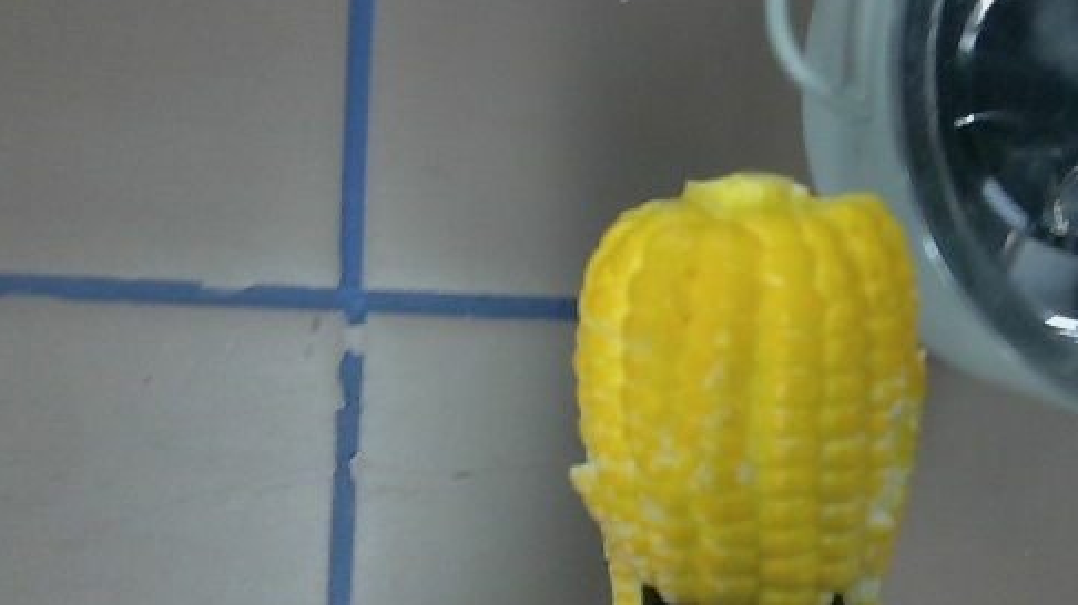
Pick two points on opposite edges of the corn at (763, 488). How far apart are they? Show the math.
Real size ≈ 4.8 cm
Opposite edges: (575, 485), (903, 491)
Size in the image = √((903 - 575)² + (491 - 485)²) = 328 px
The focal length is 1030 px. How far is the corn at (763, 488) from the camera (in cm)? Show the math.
Distance = focal length × real size / size in the image = 1030 × 4.8 / 328 = 15.1 cm
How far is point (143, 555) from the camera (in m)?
0.444
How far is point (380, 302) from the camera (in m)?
0.442
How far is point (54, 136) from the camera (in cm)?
42.9
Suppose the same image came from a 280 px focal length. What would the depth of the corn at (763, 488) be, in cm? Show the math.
Distance = focal length × real size / size in the image = 280 × 4.8 / 328 = 4.1 cm
